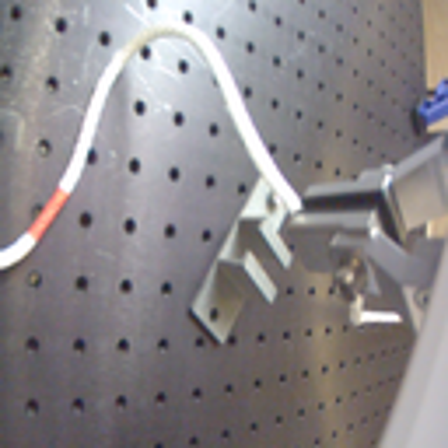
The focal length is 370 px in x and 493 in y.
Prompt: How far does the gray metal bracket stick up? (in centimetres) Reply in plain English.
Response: In this pose, the height of the gray metal bracket is 2.9 cm.

